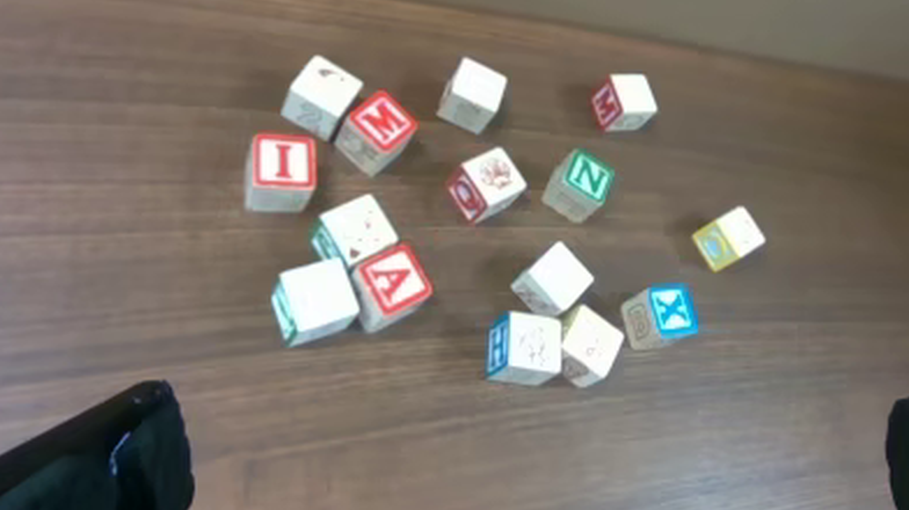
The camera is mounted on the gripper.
[request] Relative to the photo, should the pale cube near <314, 302> be pushed down or up so it arrives at the baseball cube near <325, 86>?
[reply] up
[request] Which way does the pale cube near <314, 302> need to move, left or right, to be horizontally centred in the photo?
[reply] right
[request] Is moving the gripper left a move away from the baseball cube near <325, 86>? (yes/no)
[reply] No
